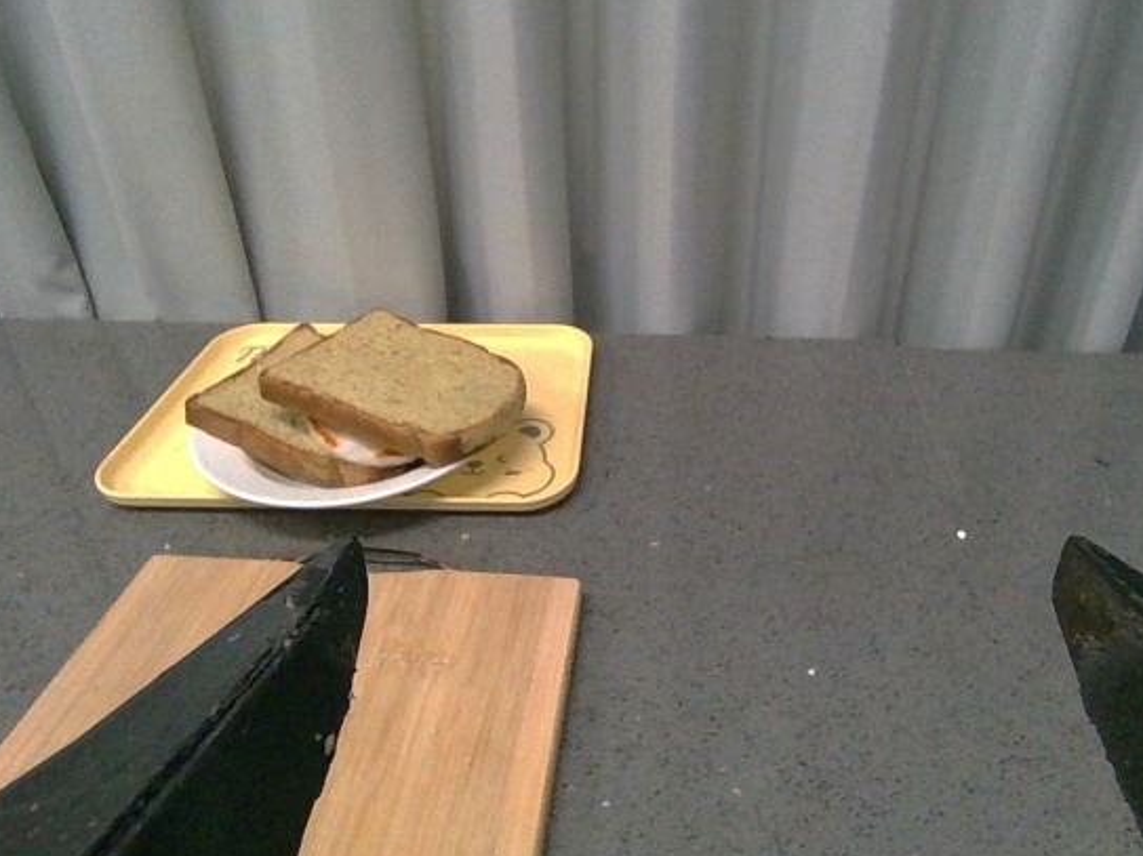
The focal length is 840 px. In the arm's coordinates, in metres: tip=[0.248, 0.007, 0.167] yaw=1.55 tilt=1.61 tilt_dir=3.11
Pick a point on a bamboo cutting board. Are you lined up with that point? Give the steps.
Bamboo cutting board: pixel (447, 743)
Spot straight below the gripper: below the image
Gap right in the image ~ -0.091 m
Gap up in the image ~ 0.167 m
Image right, in the arm's axes = (cos(yaw), sin(yaw)) = (cos(1.55), sin(1.55)) = (0.021, 1.000)
Image up, in the arm's axes = (-sin(yaw), cos(yaw)) = (-1.000, 0.021)
Move = gap right * image right + gap up * image up = -0.091 * (0.021, 1.000) + 0.167 * (-1.000, 0.021) = (-0.169, -0.087) m
Target = tip + move = (0.248, 0.007) + (-0.169, -0.087) = (0.079, -0.080) m
Length of the move = sqrt((-0.169)**2 + (-0.087)**2) = 0.190 m
Lined up (within 0.02 m)? 0.190 >= 0.02, so no
